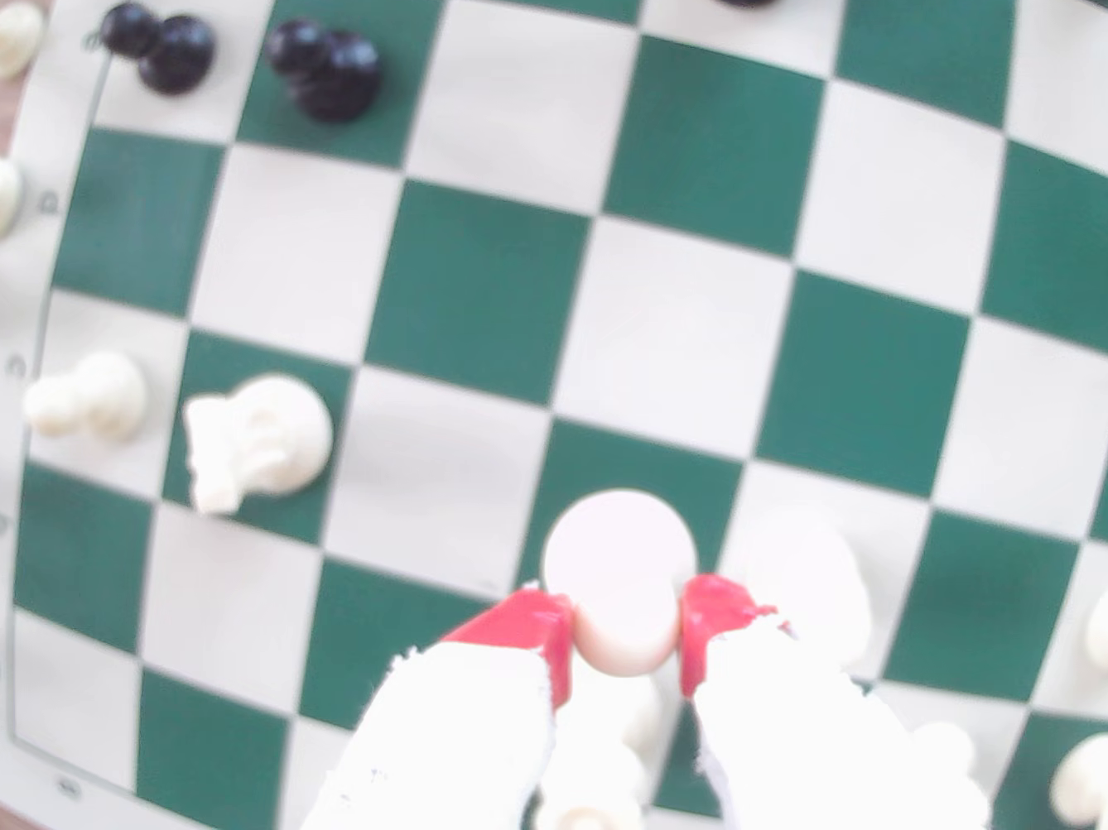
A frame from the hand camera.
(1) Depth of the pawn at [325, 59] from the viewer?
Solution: 0.166 meters
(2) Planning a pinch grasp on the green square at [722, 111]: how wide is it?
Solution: 0.036 meters
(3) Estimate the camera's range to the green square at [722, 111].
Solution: 0.185 meters
